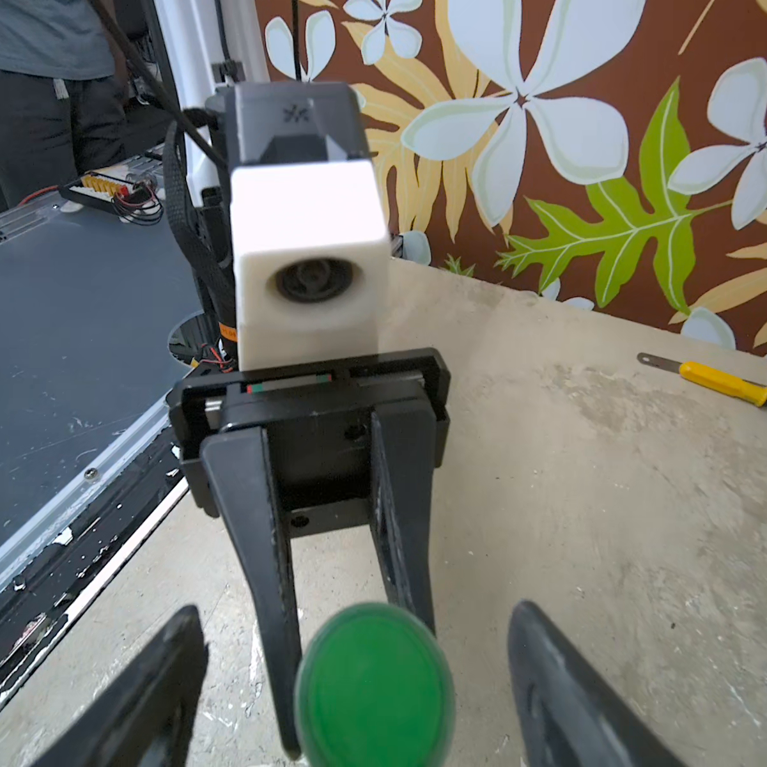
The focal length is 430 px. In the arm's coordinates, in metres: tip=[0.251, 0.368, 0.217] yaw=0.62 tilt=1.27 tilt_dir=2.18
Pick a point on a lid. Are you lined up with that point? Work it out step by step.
Lid: at (374, 685)
Going straight down, the gripper lands at: (357, 628)
Offset right in the picture: about 0.004 m
Offset up in the picture: about -0.010 m
Picture right, in the arm's axes = (cos(yaw), sin(yaw)) = (cos(0.62), sin(0.62)) = (0.814, 0.581)
Picture up, in the arm's axes = (-sin(yaw), cos(yaw)) = (-0.581, 0.814)
Move = offset right * picture right + offset up * picture up = 0.004 * (0.814, 0.581) + (-0.010) * (-0.581, 0.814) = (0.009, -0.006) m
Target = tip + move = (0.251, 0.368) + (0.009, -0.006) = (0.260, 0.362) m
Distance to move = sqrt(0.009^2 + (-0.006)^2) = 0.011 m
Lined up (within 0.02 m)? 0.011 < 0.02, so yes
